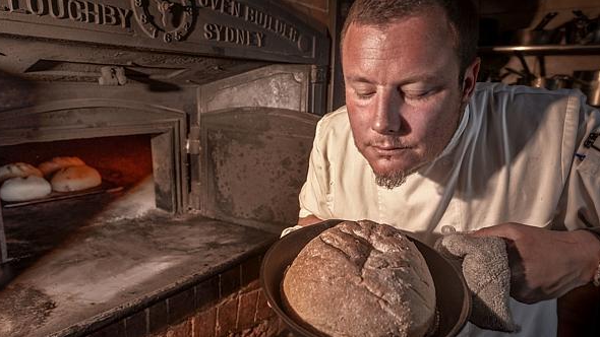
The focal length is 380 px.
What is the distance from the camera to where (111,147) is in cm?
279

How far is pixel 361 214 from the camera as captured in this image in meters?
1.38

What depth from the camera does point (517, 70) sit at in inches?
140

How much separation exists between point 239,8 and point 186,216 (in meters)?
1.26

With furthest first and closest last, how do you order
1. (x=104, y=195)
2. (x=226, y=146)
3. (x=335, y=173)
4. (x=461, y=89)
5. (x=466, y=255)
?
(x=104, y=195) → (x=226, y=146) → (x=335, y=173) → (x=461, y=89) → (x=466, y=255)

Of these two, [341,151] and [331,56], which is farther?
[331,56]

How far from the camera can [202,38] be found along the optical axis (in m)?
1.66

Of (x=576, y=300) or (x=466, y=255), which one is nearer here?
(x=466, y=255)

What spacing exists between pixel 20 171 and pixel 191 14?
5.06ft

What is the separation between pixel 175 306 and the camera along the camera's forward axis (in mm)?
1553

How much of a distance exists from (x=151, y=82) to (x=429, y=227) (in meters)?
1.59

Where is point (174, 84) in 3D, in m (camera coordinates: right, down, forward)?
(-0.71, -0.48, 2.16)

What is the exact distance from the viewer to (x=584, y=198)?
115cm

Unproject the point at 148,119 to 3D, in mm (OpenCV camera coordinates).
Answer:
(-819, -268, 2061)

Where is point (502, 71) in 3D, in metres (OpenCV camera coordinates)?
(1.93, -0.93, 3.60)

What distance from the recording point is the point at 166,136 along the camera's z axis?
87.1 inches

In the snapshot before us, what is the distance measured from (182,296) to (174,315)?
8 cm

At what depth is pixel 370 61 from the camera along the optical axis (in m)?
0.90

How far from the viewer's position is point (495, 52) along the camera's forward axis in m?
3.28

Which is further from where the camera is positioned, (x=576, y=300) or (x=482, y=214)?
(x=576, y=300)

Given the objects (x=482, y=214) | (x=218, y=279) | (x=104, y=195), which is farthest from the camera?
(x=104, y=195)

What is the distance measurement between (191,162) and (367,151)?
1553mm

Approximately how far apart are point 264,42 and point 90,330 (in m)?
1.44
